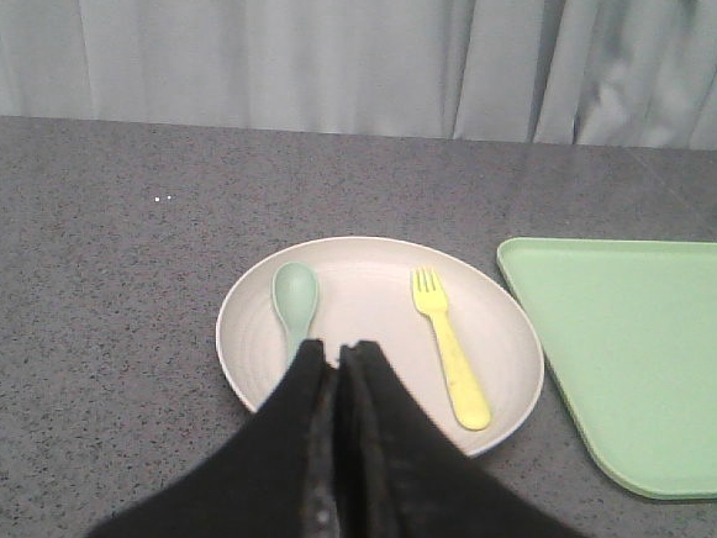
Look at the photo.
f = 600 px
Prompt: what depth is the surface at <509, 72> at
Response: Roughly 72.1 centimeters.

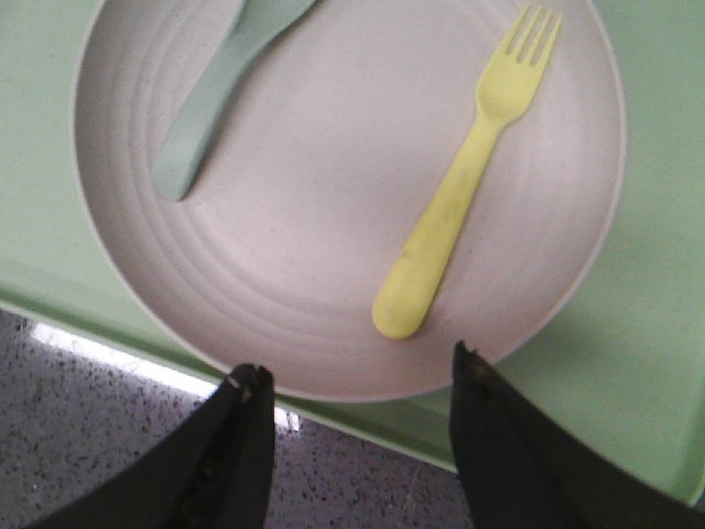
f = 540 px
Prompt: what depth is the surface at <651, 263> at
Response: Roughly 25.1 centimeters.

